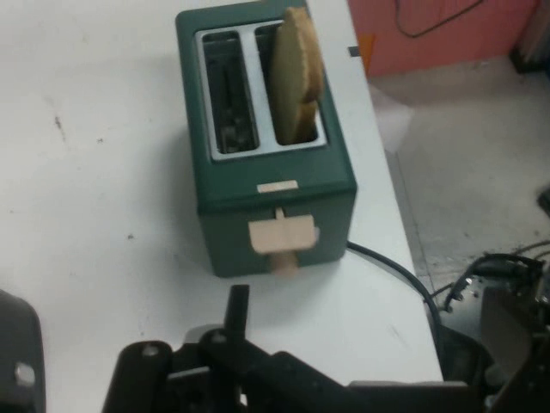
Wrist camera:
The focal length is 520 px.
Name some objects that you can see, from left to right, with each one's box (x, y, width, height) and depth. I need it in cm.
- green toaster: [176, 0, 181, 277], 39.8 cm
- bread slice: [268, 8, 56, 137], 42.2 cm

